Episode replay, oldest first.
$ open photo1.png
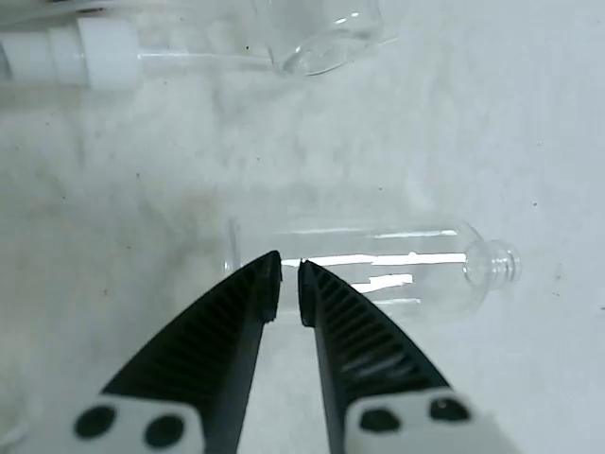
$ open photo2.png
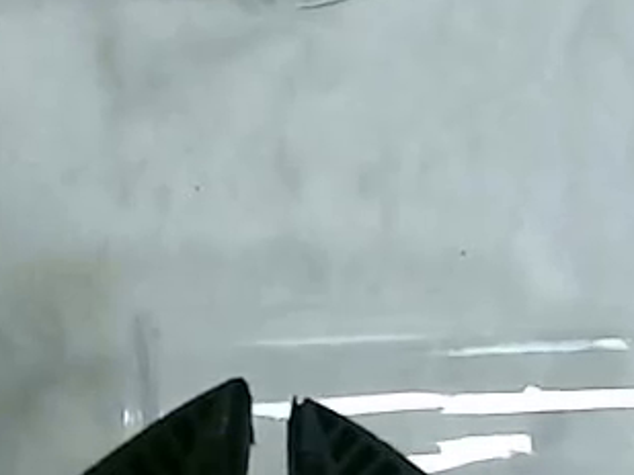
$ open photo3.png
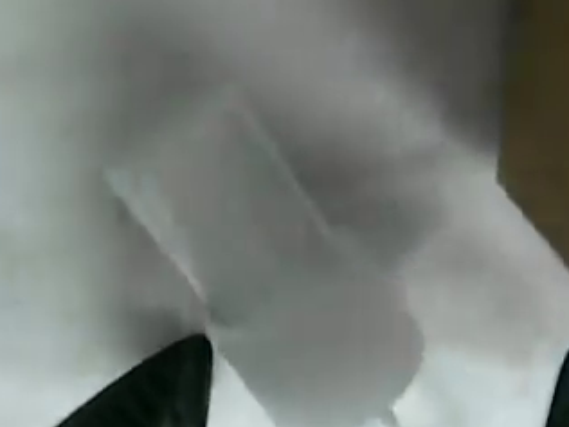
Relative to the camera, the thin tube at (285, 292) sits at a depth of 11.2 centimeters.
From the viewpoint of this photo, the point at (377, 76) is 10.5 centimeters away.
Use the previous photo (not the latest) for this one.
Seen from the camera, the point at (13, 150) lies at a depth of 16.9 centimeters.
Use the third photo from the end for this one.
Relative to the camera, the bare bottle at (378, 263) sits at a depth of 19.2 centimeters.
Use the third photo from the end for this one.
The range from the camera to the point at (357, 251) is 19.0 centimeters.
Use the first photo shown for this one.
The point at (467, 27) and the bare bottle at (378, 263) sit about 12.4 centimeters from each other.
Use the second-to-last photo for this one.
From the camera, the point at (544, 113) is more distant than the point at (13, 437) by 3.7 centimeters.
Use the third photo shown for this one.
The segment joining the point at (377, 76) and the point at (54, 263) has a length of 4.9 centimeters.
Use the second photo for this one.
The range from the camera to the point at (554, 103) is 20.2 centimeters.
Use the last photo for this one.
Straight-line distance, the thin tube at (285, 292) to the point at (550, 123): 4.1 centimeters.
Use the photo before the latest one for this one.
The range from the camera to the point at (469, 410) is 19.1 centimeters.
